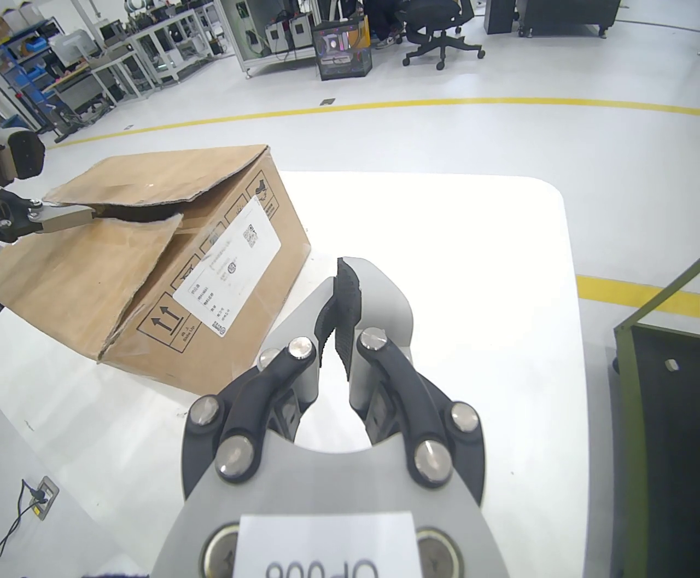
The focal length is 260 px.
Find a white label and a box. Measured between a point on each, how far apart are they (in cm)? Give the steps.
White label: pixel (222, 282), depth ≈ 24.5 cm
Box: pixel (208, 223), depth ≈ 21.9 cm
Gap in the image plane ≈ 4.9 cm
Depth gap = 24.5 − 21.9 = 2.6 cm
Distance = √(gap in the image plane² + depth gap²) = √(4.9² + 2.6²) = 5.5 cm
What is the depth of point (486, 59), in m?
2.047
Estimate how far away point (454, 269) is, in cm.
32.7
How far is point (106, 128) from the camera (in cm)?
332.6
